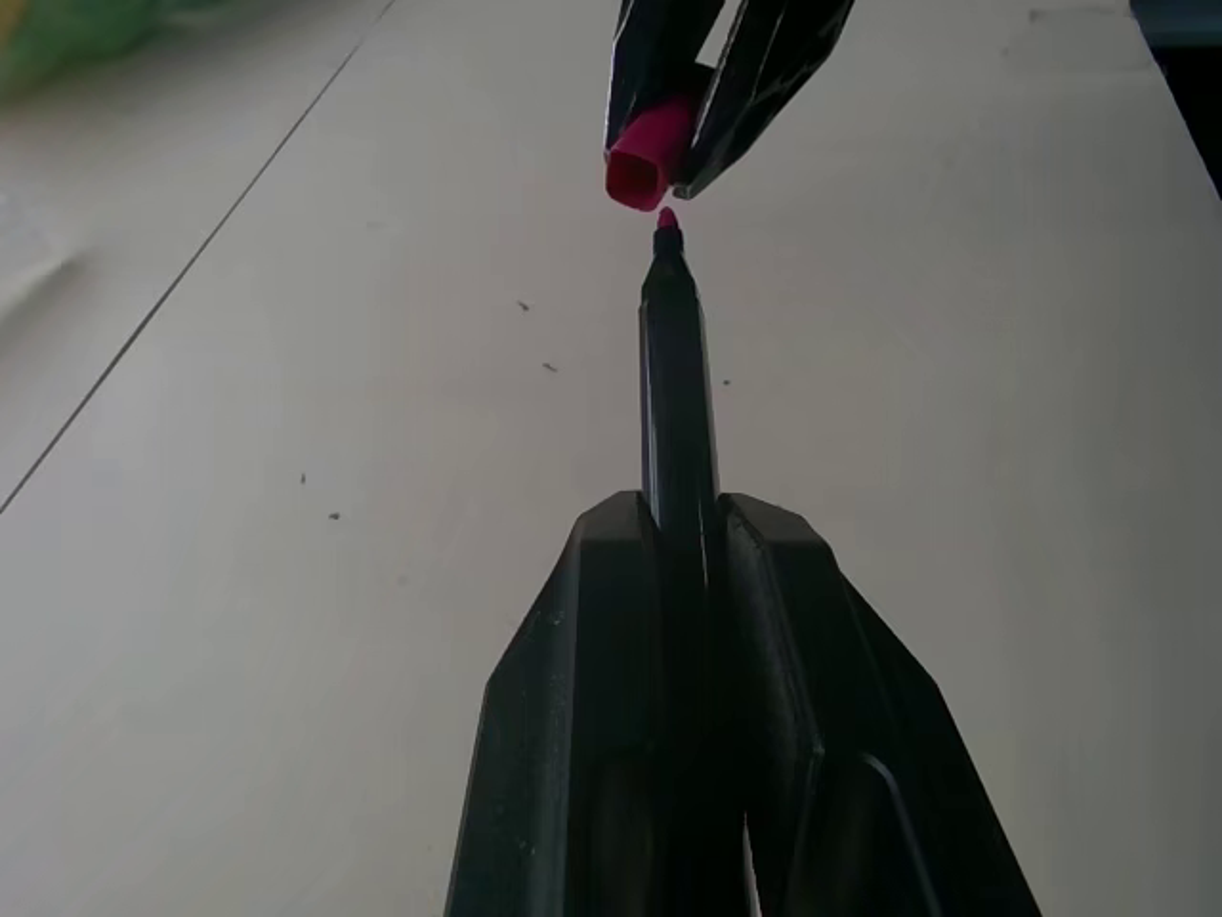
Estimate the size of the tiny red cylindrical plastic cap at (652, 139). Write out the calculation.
True span ≈ 1.9 cm
Endpoints: (621, 203), (675, 96)
Apparent span = √((675 - 621)² + (203 - 96)²) = 120 px
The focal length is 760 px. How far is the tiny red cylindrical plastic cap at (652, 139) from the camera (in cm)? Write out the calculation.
Distance from the camera = focal length · true span / apparent span = 760 · 1.9 / 120 = 12.0 cm
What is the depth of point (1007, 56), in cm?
30.2
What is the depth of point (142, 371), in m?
0.257
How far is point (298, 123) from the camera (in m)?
0.358
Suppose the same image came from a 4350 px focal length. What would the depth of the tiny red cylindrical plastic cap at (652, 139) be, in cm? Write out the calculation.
Distance from the camera = focal length · true span / apparent span = 4350 · 1.9 / 120 = 68.9 cm
